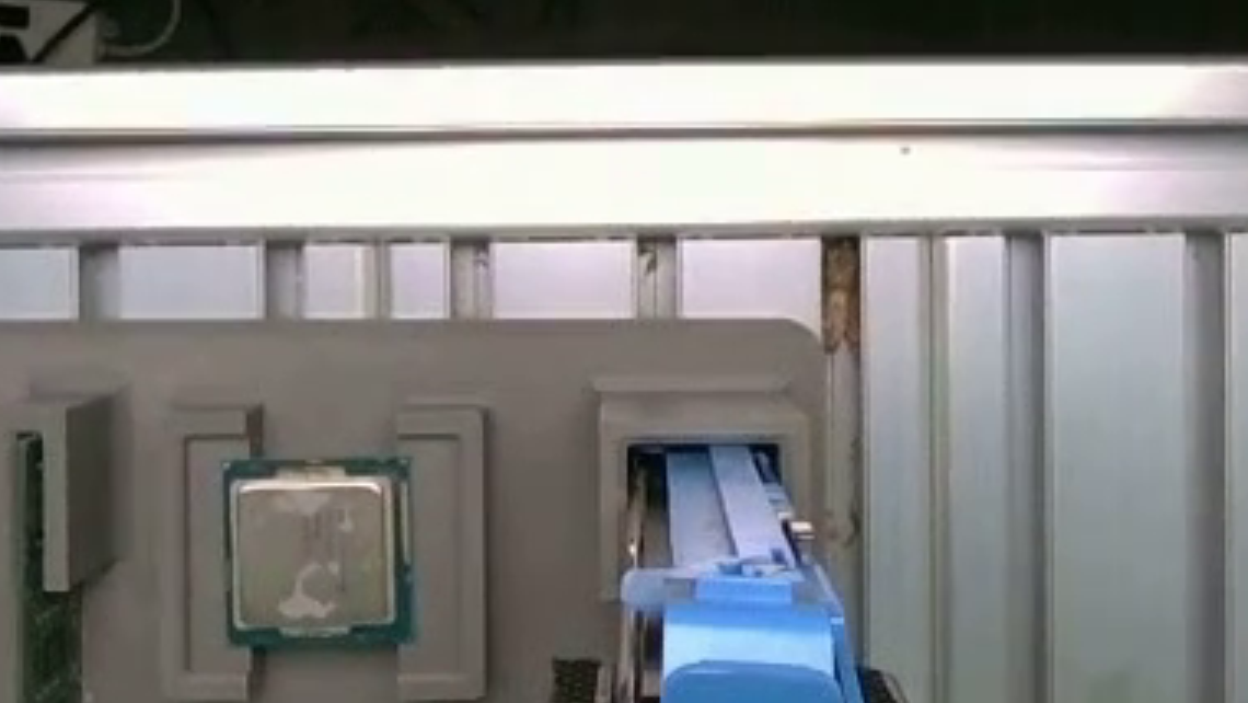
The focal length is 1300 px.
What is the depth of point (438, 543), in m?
0.26
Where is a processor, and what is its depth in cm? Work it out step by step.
Pixel: (320, 553)
Opposite edges: (223, 557), (407, 550)
Size in the image = √((407 − 223)² + (557 − 550)²) = 184 px
Actual size ≈ 3.7 cm
Depth = focal length × actual size / size in the image = 1300 × 3.7 / 184 = 26.1 cm
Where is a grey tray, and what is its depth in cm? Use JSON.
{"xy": [494, 379], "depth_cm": 27.3}
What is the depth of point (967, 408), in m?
0.28
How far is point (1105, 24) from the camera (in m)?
1.14
